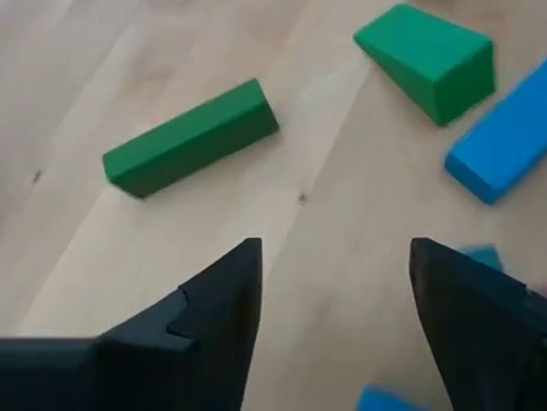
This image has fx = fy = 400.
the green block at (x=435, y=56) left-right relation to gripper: Right
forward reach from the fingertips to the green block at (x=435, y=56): 7.2 cm
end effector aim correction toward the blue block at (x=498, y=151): Right by 6.5 cm, up by 1.9 cm
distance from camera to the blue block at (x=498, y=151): 14.8 cm
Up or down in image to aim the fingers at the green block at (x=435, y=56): Up
